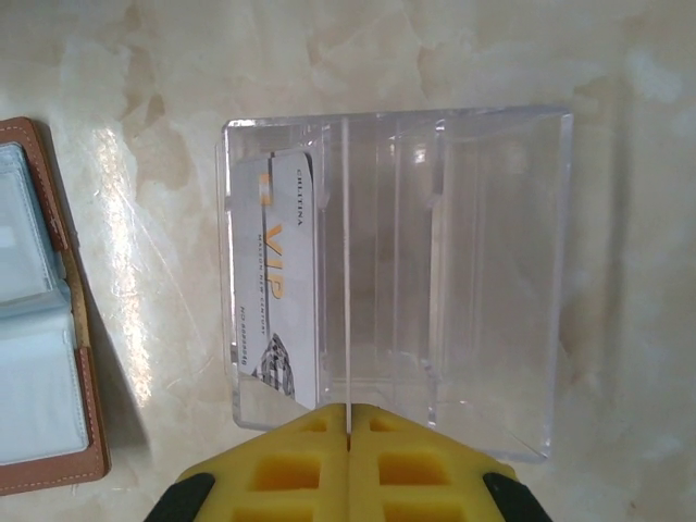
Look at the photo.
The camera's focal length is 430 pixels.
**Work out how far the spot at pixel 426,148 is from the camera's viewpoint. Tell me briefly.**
175 mm from the camera.

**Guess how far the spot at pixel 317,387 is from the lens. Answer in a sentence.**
The spot at pixel 317,387 sits about 136 mm away.

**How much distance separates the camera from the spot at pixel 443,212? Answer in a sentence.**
Its depth is about 178 mm.

